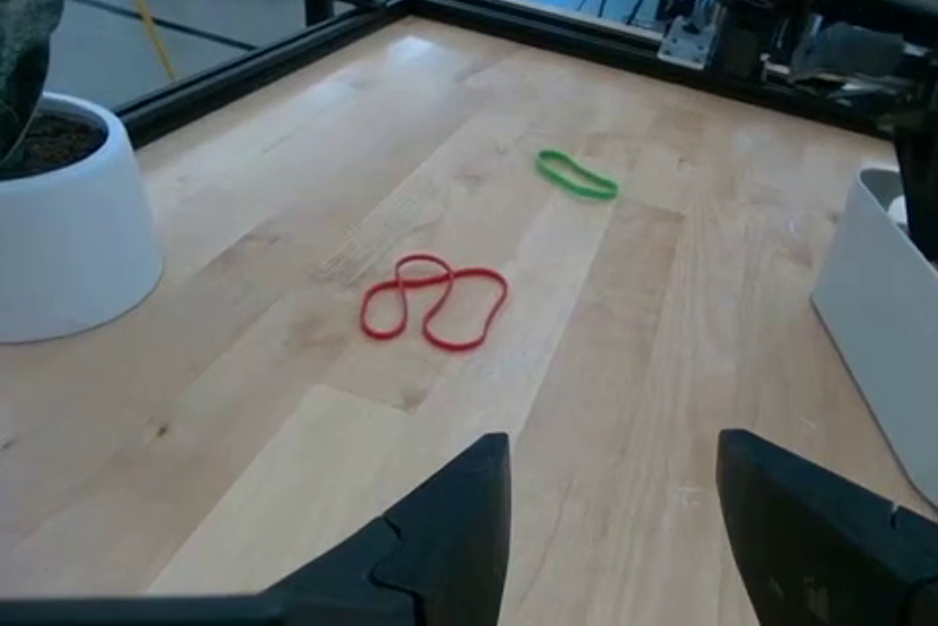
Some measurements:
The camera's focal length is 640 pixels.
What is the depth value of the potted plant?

24.9 cm.

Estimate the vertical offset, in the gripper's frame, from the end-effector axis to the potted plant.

0.6 cm up.

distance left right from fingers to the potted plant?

21.4 cm left.

